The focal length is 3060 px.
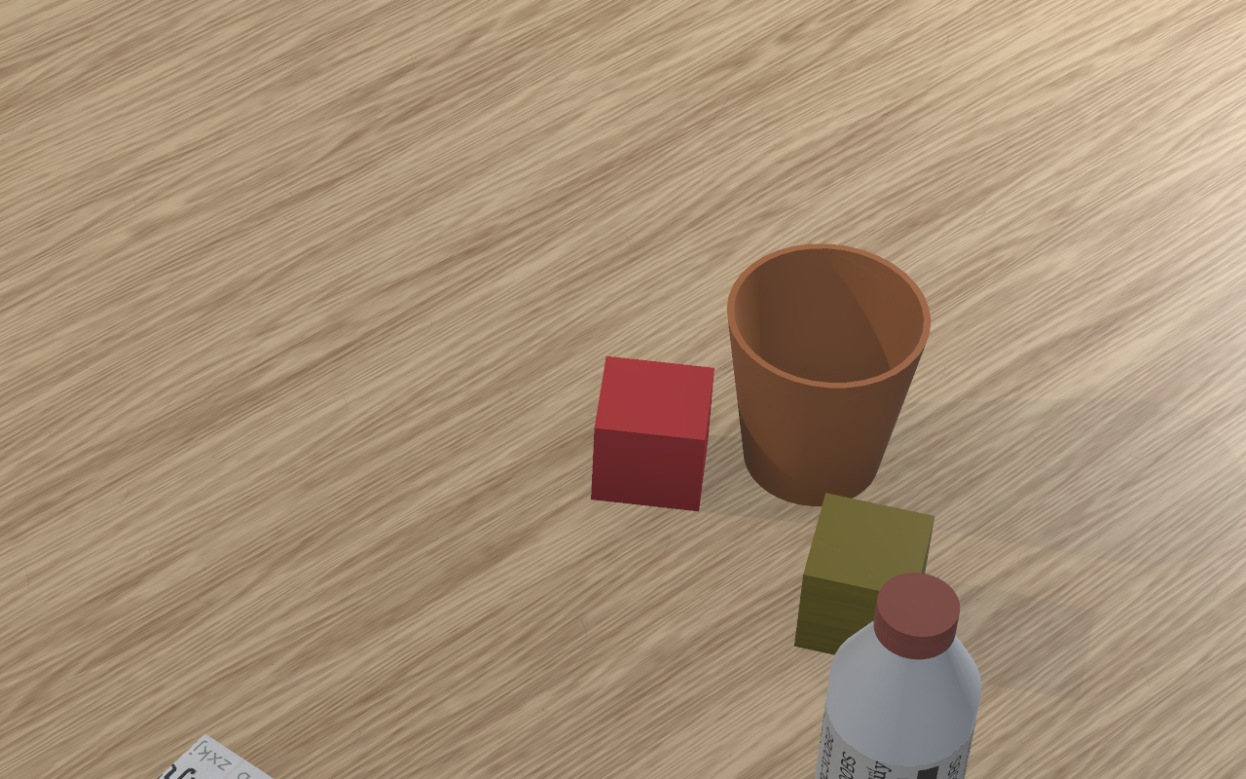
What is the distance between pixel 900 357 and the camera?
4.317ft

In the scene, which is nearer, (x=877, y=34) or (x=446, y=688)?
(x=446, y=688)

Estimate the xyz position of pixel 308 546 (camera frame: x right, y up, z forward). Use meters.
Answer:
(-0.134, -0.067, 1.302)

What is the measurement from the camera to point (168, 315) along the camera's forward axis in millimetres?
1394

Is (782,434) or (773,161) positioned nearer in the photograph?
(782,434)

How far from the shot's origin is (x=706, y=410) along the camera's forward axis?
1304 millimetres

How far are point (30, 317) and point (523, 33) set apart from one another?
30.4 centimetres

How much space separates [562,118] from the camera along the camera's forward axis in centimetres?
149.8

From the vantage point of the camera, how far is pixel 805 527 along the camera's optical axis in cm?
132.1

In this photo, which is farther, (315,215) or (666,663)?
(315,215)

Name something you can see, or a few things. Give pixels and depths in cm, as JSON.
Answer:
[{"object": "bottle", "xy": [901, 690], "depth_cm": 111.1}, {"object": "cup", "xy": [827, 340], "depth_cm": 134.4}]

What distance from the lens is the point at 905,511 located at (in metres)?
1.27

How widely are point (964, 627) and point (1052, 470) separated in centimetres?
10.1

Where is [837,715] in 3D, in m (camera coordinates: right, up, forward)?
(0.079, -0.120, 1.131)

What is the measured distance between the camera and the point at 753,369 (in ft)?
4.17

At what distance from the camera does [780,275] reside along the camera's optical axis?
51.85 inches

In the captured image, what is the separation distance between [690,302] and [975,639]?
0.747 ft

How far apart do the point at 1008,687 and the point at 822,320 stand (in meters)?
0.18
